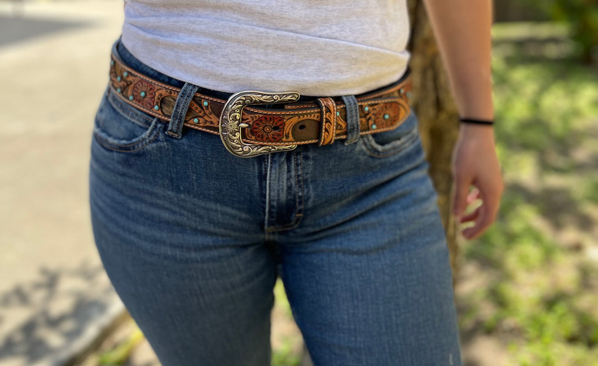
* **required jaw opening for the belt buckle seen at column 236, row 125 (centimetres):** 7.4
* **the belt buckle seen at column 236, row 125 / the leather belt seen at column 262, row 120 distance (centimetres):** 2.9
